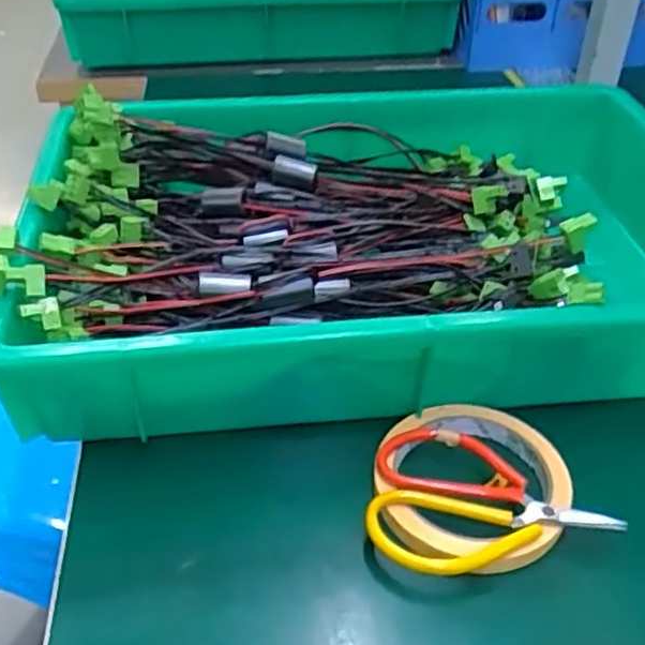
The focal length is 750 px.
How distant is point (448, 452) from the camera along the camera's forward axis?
1.265ft

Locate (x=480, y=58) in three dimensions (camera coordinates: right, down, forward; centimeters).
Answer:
(18.7, -31.2, 89.3)

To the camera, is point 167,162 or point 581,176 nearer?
point 167,162

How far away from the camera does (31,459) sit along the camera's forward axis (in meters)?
0.80

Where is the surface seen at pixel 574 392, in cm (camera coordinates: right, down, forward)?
(14.3, 4.0, 42.4)

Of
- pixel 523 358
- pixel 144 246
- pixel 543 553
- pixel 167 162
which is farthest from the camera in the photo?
pixel 167 162

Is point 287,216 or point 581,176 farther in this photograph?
point 581,176

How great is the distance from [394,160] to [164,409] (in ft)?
0.94

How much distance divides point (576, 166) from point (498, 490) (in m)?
0.35

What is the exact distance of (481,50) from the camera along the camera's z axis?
0.88 meters

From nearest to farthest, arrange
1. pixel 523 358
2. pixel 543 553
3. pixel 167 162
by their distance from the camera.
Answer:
pixel 543 553 < pixel 523 358 < pixel 167 162

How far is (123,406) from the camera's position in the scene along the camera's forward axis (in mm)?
375

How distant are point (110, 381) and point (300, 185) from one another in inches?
7.90

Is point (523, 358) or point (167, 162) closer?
point (523, 358)

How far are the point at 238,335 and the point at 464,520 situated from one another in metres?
0.14

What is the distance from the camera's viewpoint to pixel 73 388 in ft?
1.17

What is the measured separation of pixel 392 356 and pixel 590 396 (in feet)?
0.43

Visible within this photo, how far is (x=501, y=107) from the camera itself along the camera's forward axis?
1.968 ft

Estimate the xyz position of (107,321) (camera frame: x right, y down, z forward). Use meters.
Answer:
(-0.117, 0.000, 0.406)

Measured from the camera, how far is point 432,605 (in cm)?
33.3

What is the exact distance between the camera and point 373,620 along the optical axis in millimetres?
324

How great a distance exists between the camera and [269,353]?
0.36 metres

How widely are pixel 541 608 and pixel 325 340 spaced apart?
15.6cm
